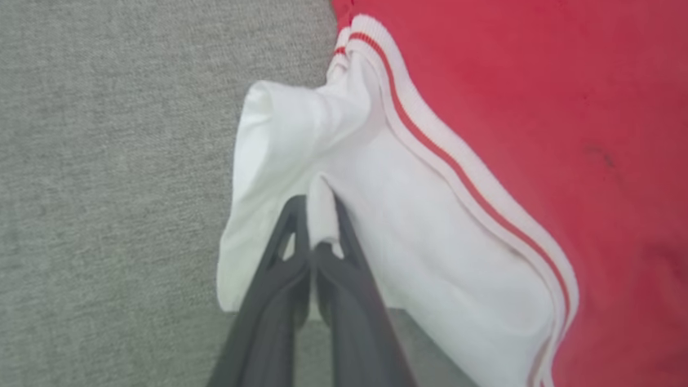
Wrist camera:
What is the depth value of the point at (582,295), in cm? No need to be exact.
14 centimeters

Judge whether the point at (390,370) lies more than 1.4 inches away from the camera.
yes

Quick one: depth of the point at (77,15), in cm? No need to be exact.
14 centimeters

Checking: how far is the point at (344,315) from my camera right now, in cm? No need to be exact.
7 centimeters

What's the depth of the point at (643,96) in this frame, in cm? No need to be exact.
18 centimeters

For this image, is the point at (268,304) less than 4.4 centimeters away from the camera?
no

